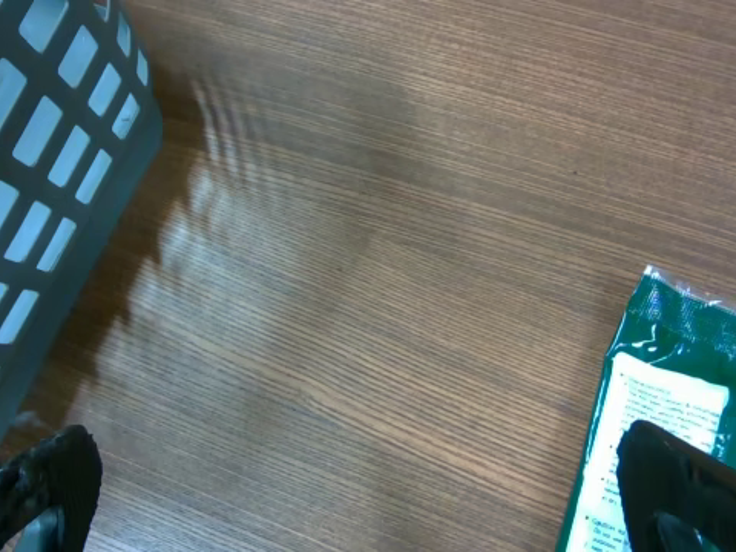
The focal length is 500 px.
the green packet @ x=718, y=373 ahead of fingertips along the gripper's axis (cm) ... 12
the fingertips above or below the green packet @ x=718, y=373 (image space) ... below
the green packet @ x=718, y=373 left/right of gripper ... right
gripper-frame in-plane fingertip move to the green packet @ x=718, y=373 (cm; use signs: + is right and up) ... [17, -7]
